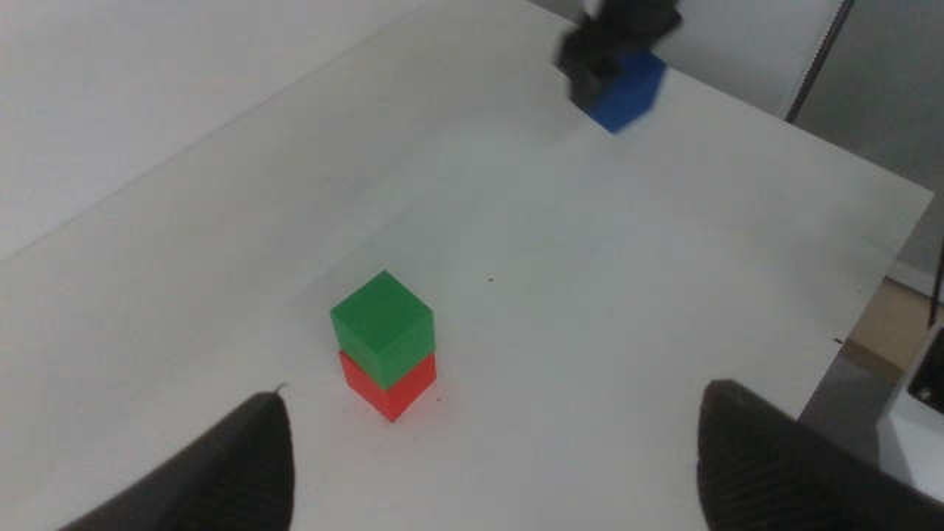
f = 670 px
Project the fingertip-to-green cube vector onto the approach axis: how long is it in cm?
The green cube is 30.1 cm ahead.
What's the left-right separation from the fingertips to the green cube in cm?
About 6.4 cm to the left.
